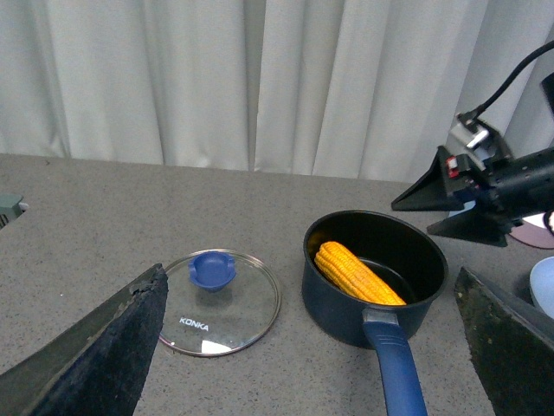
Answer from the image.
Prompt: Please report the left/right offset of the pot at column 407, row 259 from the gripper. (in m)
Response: Something like 0.167 m to the right.

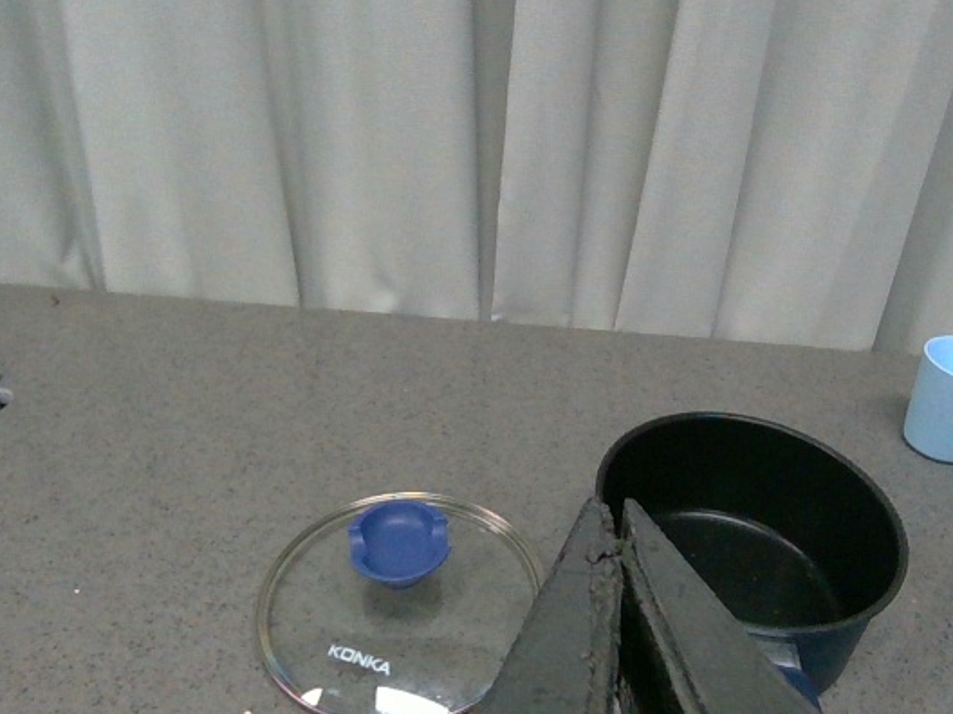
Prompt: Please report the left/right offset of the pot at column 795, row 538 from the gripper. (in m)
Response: Something like 0.162 m to the right.

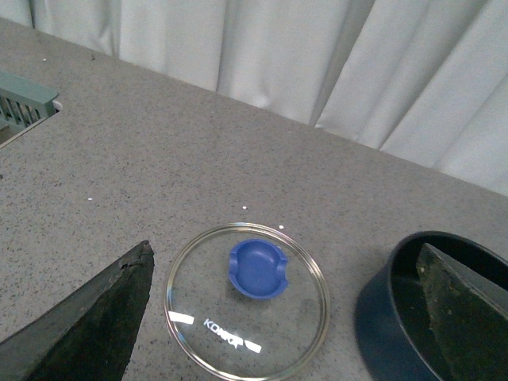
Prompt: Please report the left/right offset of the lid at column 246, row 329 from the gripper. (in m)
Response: Something like 0.017 m to the left.

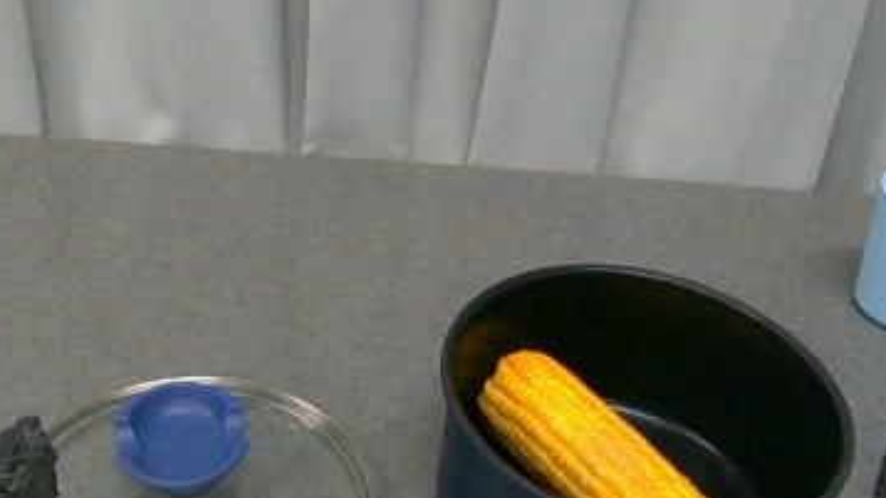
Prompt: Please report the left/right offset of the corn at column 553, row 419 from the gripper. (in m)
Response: Something like 0.071 m to the right.

